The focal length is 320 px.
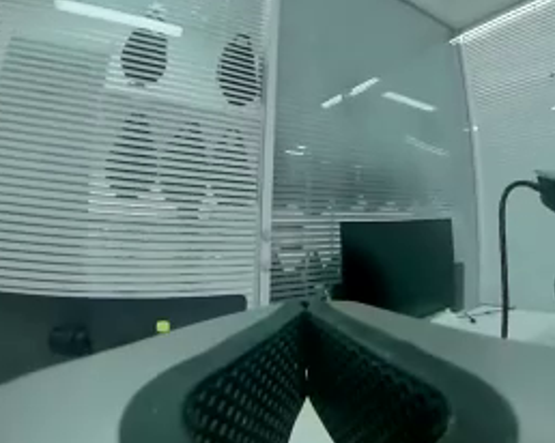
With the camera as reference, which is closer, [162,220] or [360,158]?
[162,220]

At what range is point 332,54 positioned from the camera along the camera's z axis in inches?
43.36

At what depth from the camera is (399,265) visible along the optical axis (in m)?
1.047

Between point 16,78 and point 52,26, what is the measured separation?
0.176 m

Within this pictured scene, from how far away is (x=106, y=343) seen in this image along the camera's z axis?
2.460 ft

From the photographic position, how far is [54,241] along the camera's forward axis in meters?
0.748

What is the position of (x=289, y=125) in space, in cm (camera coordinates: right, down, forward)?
(3.8, -31.3, 103.0)

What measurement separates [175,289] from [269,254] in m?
0.287

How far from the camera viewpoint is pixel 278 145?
3.331 ft

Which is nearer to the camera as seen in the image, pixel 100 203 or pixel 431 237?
pixel 100 203

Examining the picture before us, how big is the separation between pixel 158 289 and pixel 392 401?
886 mm

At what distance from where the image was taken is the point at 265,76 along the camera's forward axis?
98.0cm

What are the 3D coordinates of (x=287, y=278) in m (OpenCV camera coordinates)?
(0.030, 0.182, 1.048)

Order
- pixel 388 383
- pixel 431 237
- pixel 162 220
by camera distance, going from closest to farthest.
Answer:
pixel 388 383 < pixel 162 220 < pixel 431 237

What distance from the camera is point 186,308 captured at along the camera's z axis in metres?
0.841

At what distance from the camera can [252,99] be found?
981 millimetres

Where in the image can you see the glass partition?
(360, 136)

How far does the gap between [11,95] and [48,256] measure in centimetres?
42.1
